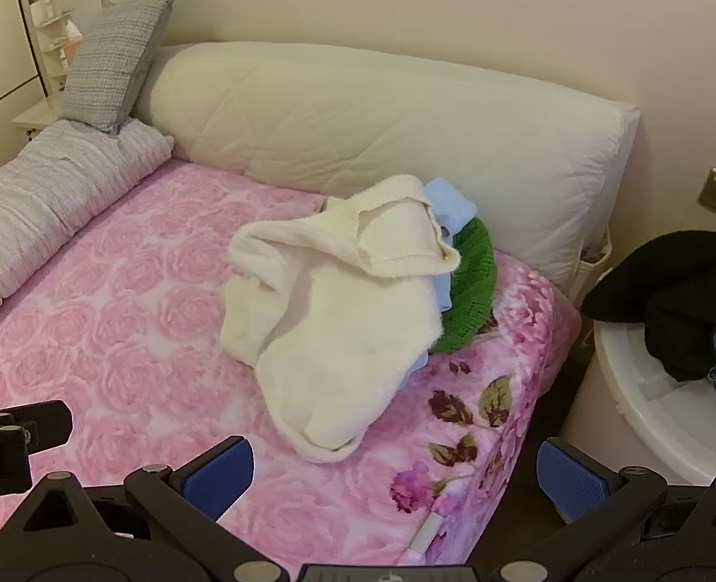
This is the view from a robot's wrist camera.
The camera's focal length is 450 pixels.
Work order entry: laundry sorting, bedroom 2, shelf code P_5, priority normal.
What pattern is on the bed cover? Roses and other flowers with leaves
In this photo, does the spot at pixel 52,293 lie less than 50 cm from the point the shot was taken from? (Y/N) N.
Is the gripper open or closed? The gripper is open.
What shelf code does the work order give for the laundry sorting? The work order gives shelf code P_5.
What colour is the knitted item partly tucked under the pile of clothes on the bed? The knitted item is green.
